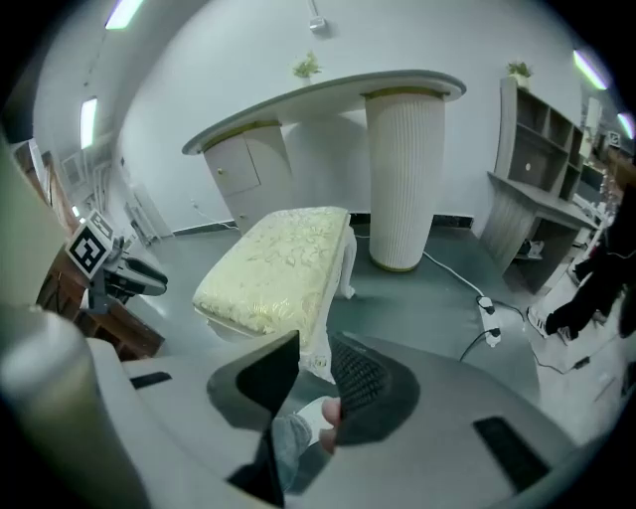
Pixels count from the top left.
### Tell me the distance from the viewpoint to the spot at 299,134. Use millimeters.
about 808mm

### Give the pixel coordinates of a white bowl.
not in view

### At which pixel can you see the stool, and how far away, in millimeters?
273,262, 270mm

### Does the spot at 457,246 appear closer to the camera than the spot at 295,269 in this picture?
no

